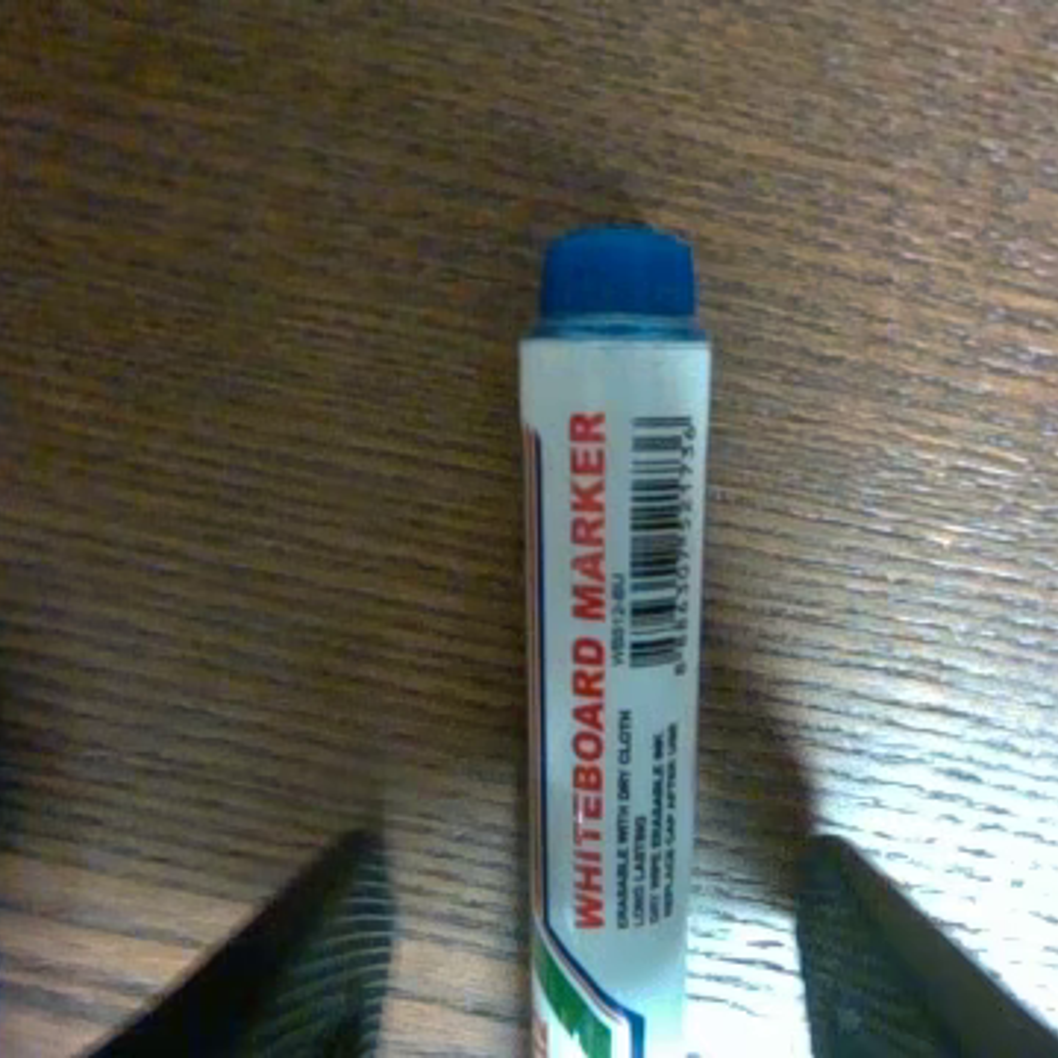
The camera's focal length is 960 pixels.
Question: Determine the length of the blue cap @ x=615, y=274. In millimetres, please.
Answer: It comes to about 12 mm.

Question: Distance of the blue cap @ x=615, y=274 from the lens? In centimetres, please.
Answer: 7.4 cm.

